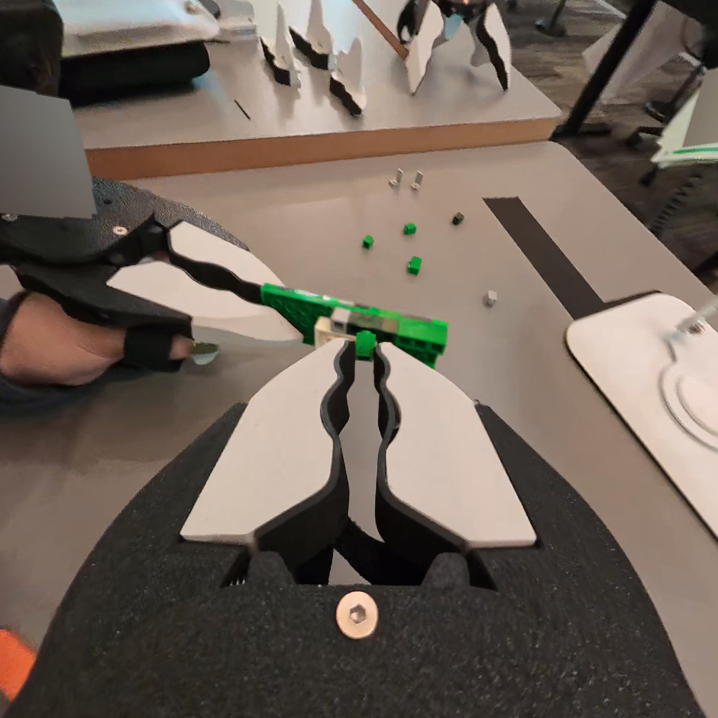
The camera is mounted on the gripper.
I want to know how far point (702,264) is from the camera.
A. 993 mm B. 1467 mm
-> B
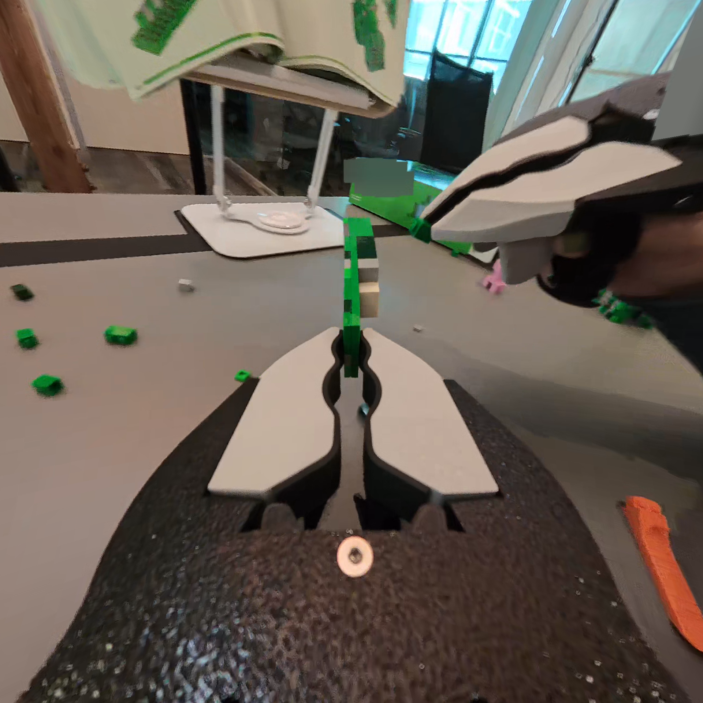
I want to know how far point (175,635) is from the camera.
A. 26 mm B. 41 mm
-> B
